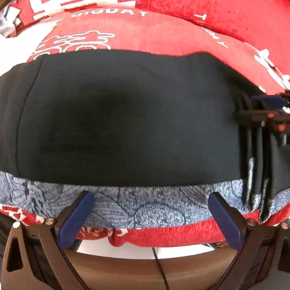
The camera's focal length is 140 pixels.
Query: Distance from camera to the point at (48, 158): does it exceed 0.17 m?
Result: no
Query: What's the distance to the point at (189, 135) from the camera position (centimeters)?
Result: 12.4
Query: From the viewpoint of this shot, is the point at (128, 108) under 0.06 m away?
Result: no
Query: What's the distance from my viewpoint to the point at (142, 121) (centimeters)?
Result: 12.0
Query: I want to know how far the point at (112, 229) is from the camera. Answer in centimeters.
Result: 13.3
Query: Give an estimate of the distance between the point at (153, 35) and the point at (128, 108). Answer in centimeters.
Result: 22.8
